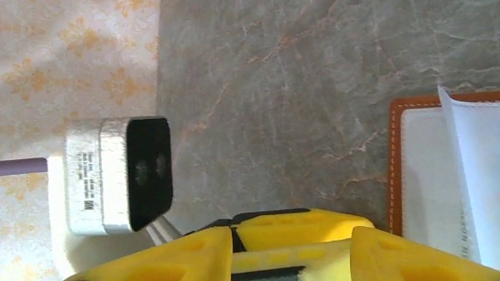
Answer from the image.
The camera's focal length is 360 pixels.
Query: Does the holder at (395, 167) appear on the left or right relative to the tool tip?
A. left
B. right
Result: B.
Query: What is the depth gap between the gripper fingertips and the holder at (395, 167), along the approach direction only?
A. 29mm
B. 54mm
Result: B.
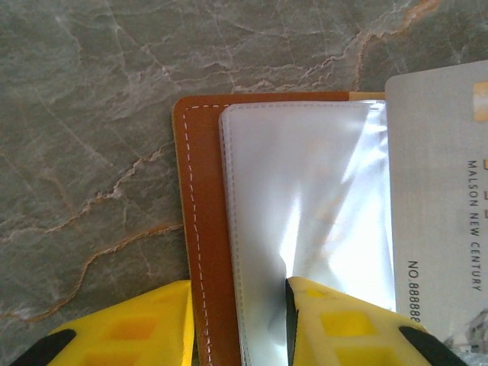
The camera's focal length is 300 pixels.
Query: Does the pale matt plastic credit card at (438, 191) appear on the left or right relative to the tool tip?
A. right
B. left
Result: A.
Query: What is the depth gap between the gripper fingertips and the card holder at (201, 229), along the approach direction only? A rough figure will do.
Result: 5mm
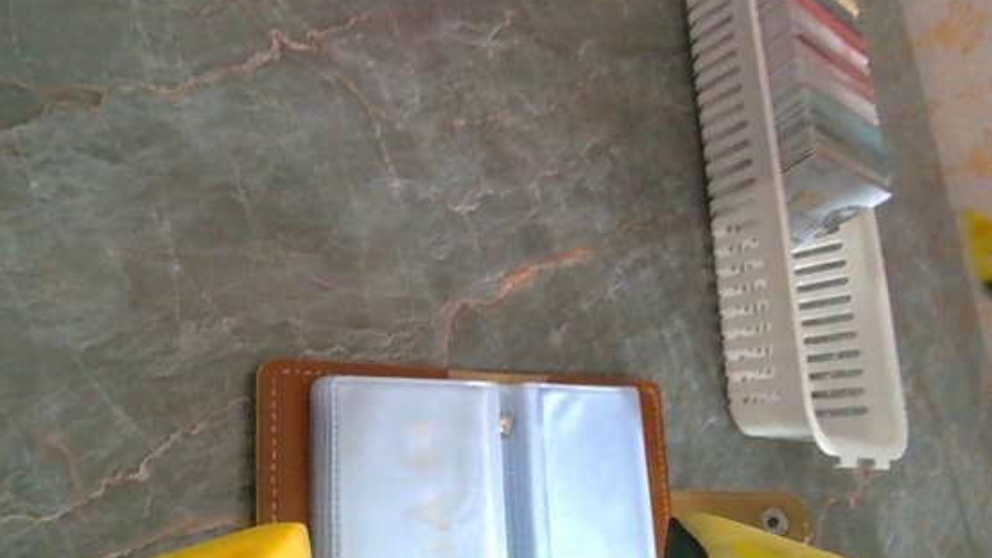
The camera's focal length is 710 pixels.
Query: What is the depth gap between the gripper fingertips and the opened card holder at (469, 542), along the approach direction only?
A. 117mm
B. 74mm
Result: B.
